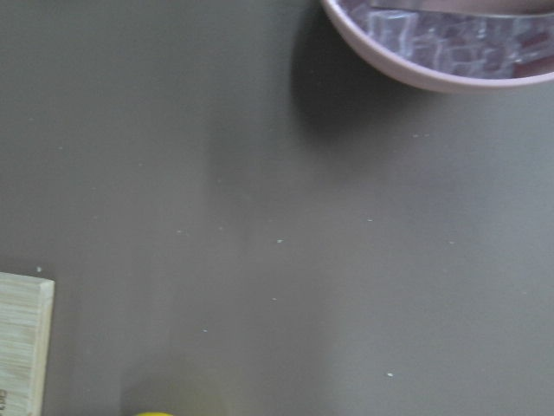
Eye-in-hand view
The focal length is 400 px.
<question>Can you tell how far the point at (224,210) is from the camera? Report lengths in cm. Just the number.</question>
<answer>30.5</answer>
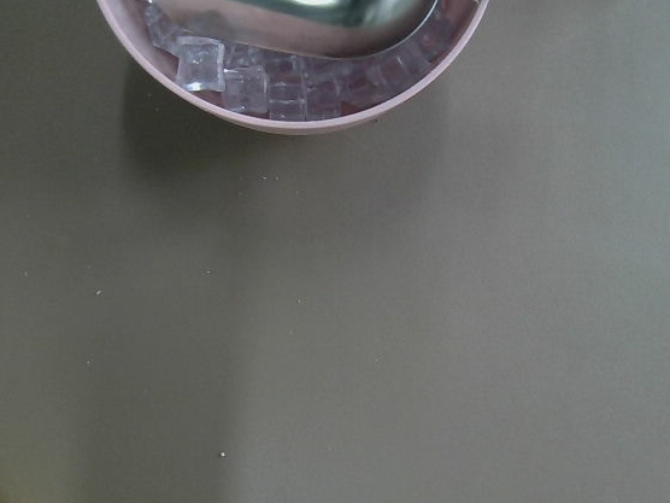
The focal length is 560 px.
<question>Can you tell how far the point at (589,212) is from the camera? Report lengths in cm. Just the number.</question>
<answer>36.0</answer>
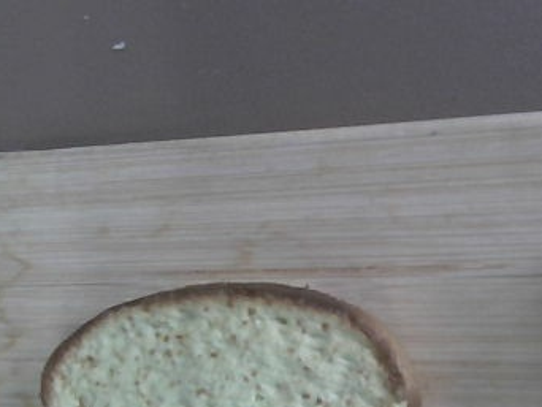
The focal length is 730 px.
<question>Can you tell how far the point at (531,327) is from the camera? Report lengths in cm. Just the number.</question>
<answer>18.4</answer>
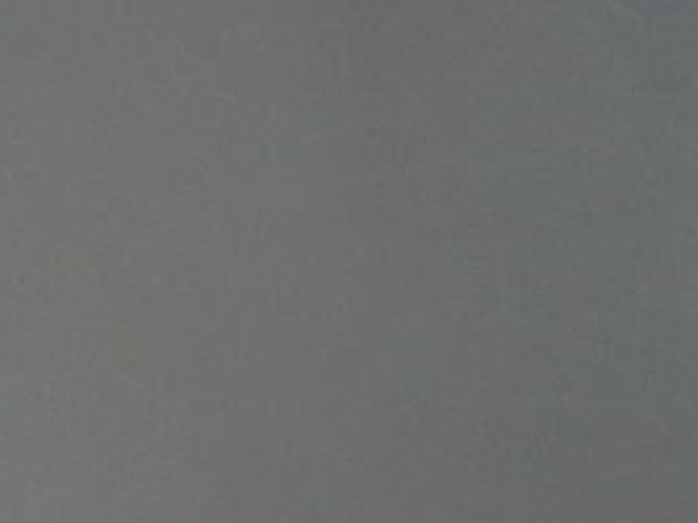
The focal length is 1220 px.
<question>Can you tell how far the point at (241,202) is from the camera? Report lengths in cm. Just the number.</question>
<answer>37.8</answer>
